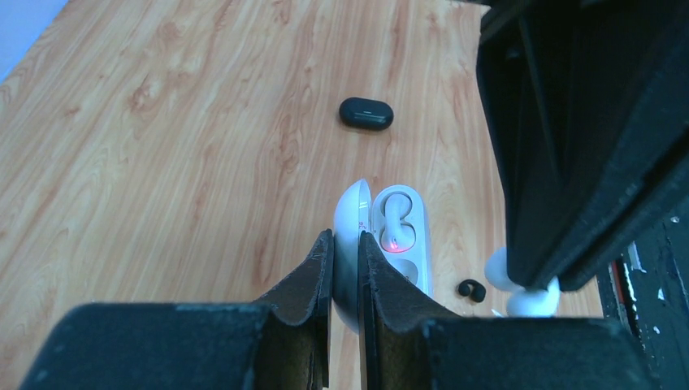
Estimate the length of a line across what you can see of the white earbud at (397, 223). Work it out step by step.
Physical size ≈ 2.7 cm
Endpoints: (397, 193), (397, 252)
Size in pixels = 252 − 193 = 59 px
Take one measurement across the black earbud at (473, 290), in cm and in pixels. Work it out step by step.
Physical size ≈ 2.8 cm
Endpoints: (459, 284), (485, 295)
Size in pixels = √((485 − 459)² + (295 − 284)²) = 28 px
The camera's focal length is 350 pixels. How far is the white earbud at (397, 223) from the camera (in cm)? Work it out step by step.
Distance = focal length × physical size / size in pixels = 350 × 2.7 / 59 = 16.0 cm
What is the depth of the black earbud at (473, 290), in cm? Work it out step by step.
Distance = focal length × physical size / size in pixels = 350 × 2.8 / 28 = 35.0 cm
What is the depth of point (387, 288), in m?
0.089
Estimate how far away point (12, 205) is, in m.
0.340
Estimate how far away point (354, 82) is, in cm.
47.1
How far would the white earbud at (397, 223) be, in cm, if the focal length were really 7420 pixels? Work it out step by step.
Distance = focal length × physical size / size in pixels = 7420 × 2.7 / 59 = 339.6 cm
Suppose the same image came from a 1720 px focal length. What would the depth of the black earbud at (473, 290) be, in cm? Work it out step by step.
Distance = focal length × physical size / size in pixels = 1720 × 2.8 / 28 = 172.0 cm
